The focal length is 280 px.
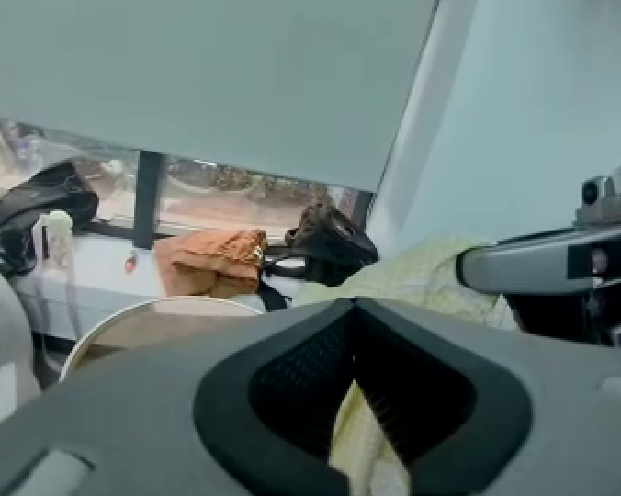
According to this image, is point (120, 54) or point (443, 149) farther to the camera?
point (443, 149)

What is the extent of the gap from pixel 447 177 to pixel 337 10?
76.3 centimetres

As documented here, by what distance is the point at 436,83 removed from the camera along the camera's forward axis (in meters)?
0.841

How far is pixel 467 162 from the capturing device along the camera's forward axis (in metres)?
0.973

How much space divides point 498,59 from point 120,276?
162.1 centimetres

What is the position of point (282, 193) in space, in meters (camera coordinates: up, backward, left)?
(0.258, -1.341, 0.142)

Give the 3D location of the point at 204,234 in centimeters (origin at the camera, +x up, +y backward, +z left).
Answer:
(4.1, -105.7, 39.8)

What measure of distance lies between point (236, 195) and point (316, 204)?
1.453 ft

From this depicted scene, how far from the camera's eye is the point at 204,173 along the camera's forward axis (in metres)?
1.228

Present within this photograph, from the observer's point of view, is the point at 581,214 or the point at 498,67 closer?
the point at 581,214

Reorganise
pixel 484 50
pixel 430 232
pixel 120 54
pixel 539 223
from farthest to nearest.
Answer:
pixel 539 223
pixel 430 232
pixel 484 50
pixel 120 54

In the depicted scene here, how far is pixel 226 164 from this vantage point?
922 mm

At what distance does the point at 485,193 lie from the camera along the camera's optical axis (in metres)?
1.107

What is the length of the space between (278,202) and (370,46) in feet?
2.743

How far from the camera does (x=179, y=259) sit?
0.955m

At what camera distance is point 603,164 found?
947 millimetres

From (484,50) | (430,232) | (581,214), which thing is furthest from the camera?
(430,232)

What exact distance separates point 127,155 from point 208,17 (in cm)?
62.7

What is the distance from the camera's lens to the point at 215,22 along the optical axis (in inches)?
25.89

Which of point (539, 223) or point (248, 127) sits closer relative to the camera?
point (248, 127)

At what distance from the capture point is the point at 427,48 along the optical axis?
2.844ft

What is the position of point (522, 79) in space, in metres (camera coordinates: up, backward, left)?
(0.698, -0.841, -0.939)

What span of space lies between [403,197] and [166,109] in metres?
0.908
